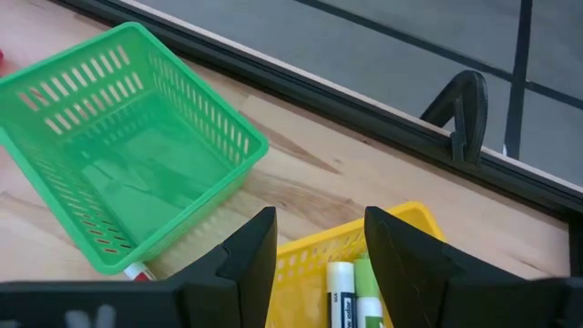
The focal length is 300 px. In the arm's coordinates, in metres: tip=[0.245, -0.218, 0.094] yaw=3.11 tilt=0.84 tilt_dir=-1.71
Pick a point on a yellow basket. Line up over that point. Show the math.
Yellow basket: pixel (298, 310)
Going straight down, the gripper lands at: (300, 247)
Error right in the image ≈ 0.007 m
Error up in the image ≈ -0.029 m
Image right, in the arm's axes = (cos(yaw), sin(yaw)) = (cos(3.11), sin(3.11)) = (-1.000, 0.032)
Image up, in the arm's axes = (-sin(yaw), cos(yaw)) = (-0.032, -1.000)
Move = error right × image right + error up × image up = 0.007 × (-1.000, 0.032) + (-0.029) × (-0.032, -1.000) = (-0.006, 0.029) m
New position = tip + move = (0.245, -0.218) + (-0.006, 0.029) = (0.239, -0.189) m
Length of the move = √((-0.006)² + 0.029²) = 0.030 m
Lined up before moving (within 0.02 m)? 0.030 ≥ 0.02, so no
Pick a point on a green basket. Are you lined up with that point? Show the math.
Green basket: pixel (134, 149)
Going straight down, the gripper lands at: (300, 247)
Error right in the image ≈ -0.125 m
Error up in the image ≈ 0.085 m
Image right, in the arm's axes = (cos(yaw), sin(yaw)) = (cos(3.11), sin(3.11)) = (-1.000, 0.032)
Image up, in the arm's axes = (-sin(yaw), cos(yaw)) = (-0.032, -1.000)
Move = error right × image right + error up × image up = -0.125 × (-1.000, 0.032) + 0.085 × (-0.032, -1.000) = (0.122, -0.089) m
New position = tip + move = (0.245, -0.218) + (0.122, -0.089) = (0.367, -0.307) m
Length of the move = √(0.122² + (-0.089)²) = 0.151 m
Lined up (within 0.02 m)? 0.151 ≥ 0.02, so no
